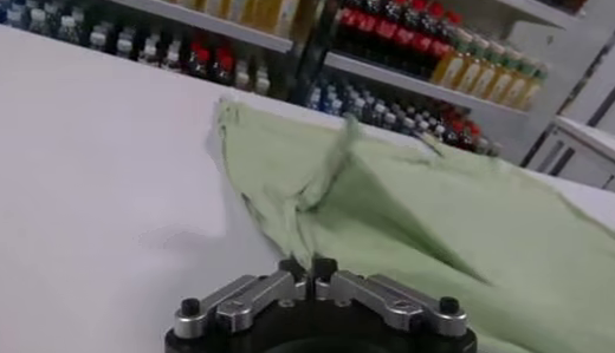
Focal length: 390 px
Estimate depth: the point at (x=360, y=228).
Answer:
Depth: 332 millimeters.
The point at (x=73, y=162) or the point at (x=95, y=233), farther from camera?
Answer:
Probably the point at (x=73, y=162).
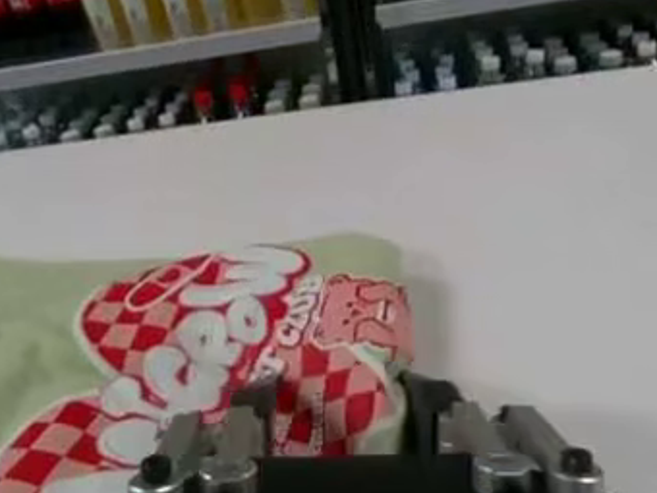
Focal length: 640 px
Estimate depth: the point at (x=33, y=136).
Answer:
Depth: 1336 millimeters.
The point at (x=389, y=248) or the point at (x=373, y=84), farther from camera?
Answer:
Probably the point at (x=373, y=84).
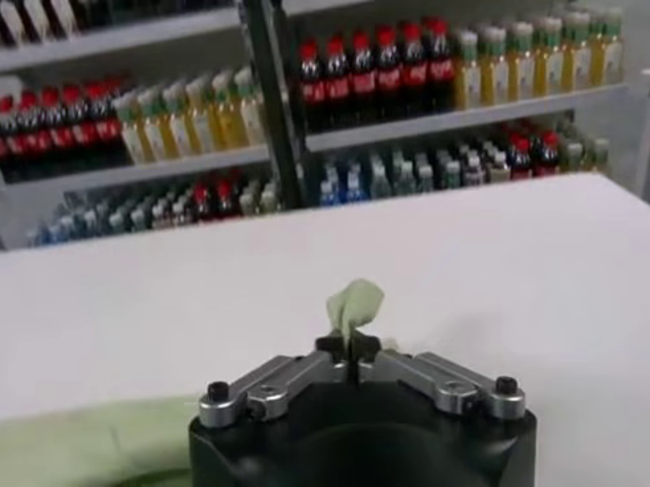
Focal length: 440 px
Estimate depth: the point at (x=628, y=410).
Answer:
Depth: 245 millimeters.
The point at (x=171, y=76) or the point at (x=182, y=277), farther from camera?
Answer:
Probably the point at (x=171, y=76).
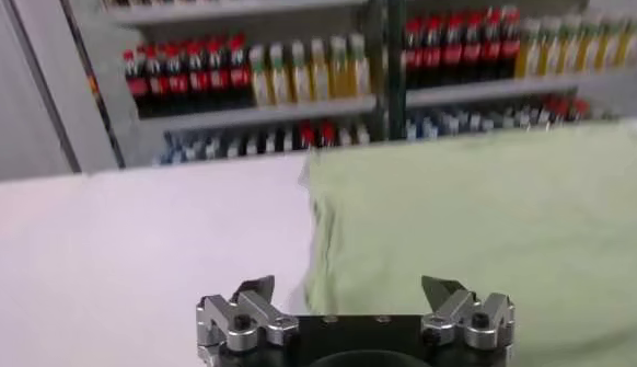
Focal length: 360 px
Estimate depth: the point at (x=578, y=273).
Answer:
Depth: 308 millimeters.
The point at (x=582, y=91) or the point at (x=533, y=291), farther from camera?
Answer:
Probably the point at (x=582, y=91).
